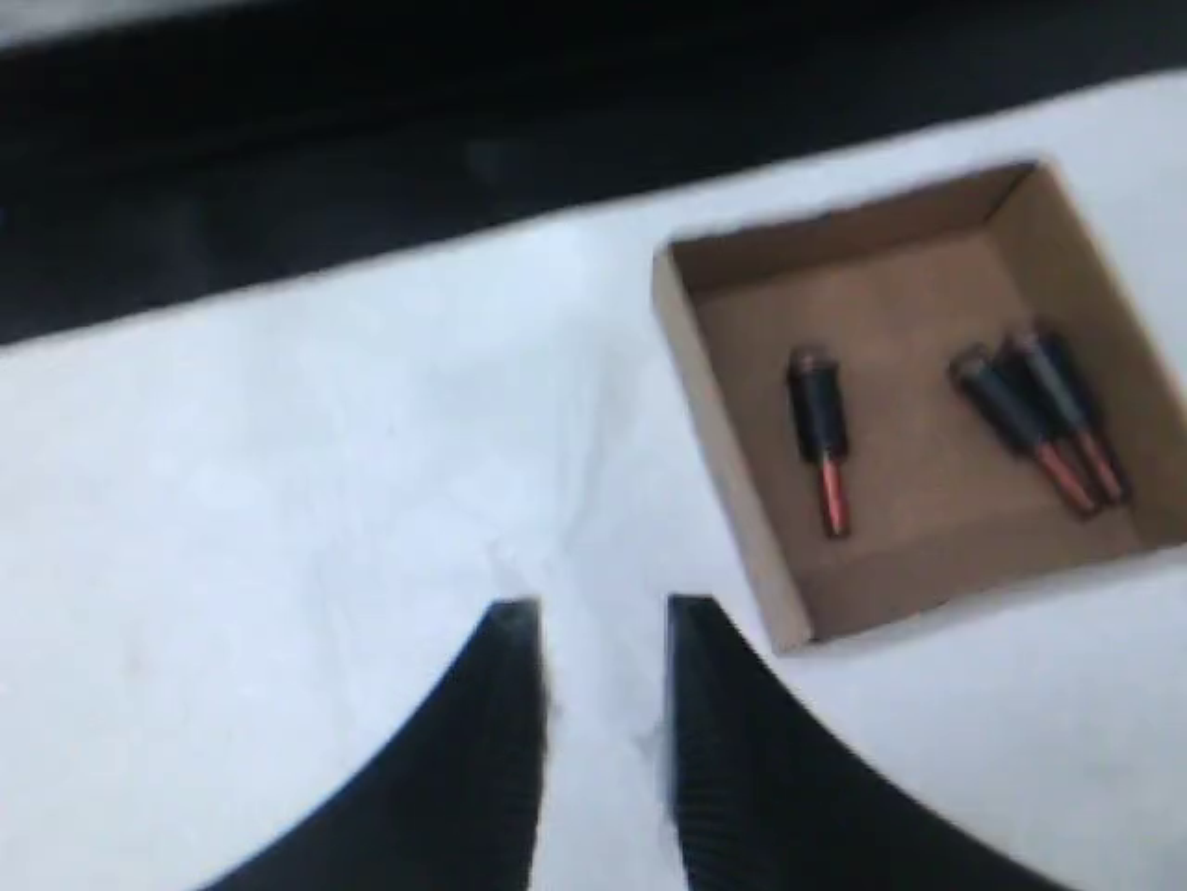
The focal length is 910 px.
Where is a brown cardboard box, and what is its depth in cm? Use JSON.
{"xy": [909, 277], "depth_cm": 34.6}
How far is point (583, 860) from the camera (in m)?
0.290
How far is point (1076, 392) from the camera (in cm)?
30.5
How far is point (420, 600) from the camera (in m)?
0.314
